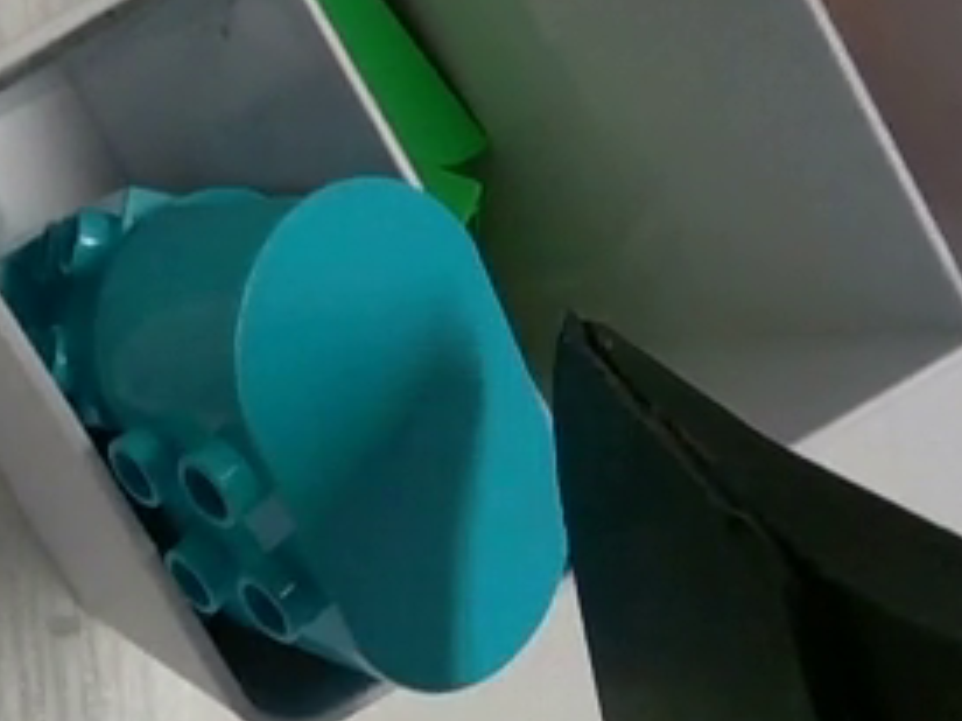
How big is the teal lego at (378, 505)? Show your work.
Actual span: about 6.7 cm
Edges: (193, 192), (480, 677)
Span in pixels = sqrt((480 - 193)^2 + (677 - 192)^2) = 564 px
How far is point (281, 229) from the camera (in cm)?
14.8
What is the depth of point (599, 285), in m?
0.23
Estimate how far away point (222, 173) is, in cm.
20.9
